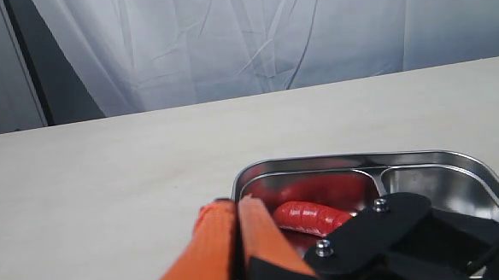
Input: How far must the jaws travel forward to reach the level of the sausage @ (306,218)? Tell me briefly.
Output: It's 9.3 in.
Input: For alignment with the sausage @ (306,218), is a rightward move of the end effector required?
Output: Yes
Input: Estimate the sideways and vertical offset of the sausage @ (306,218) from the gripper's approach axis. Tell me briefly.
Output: Move 2.7 in to the right and 6.0 in down.
